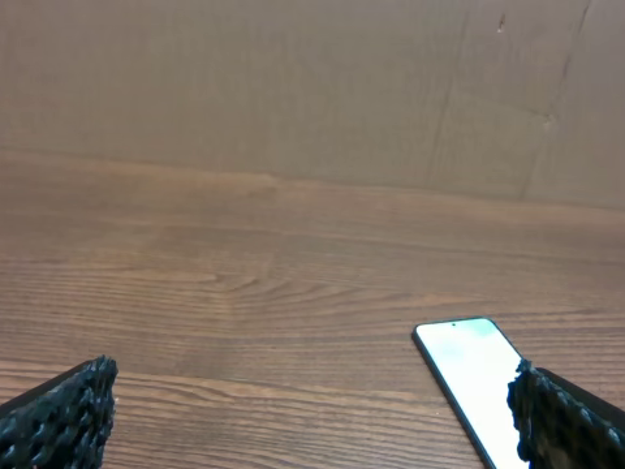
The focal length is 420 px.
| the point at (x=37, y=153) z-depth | 24.0 in |
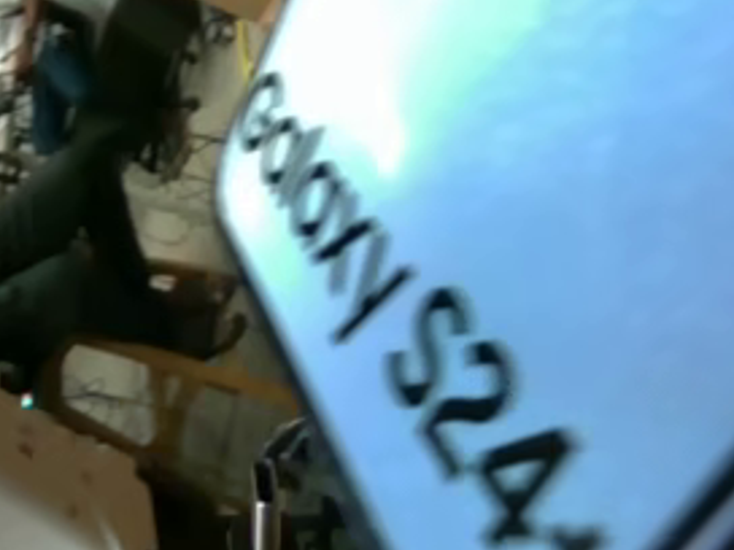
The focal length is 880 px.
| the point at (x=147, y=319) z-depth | 75.0 in |
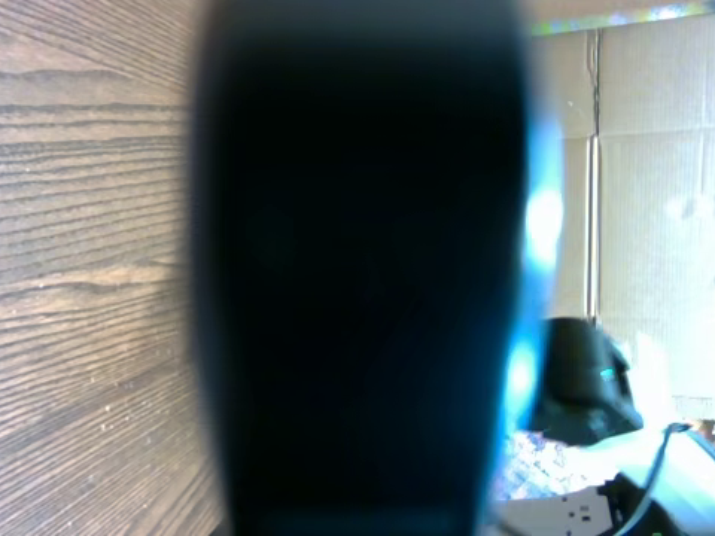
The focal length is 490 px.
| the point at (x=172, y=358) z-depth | 13.6 in |
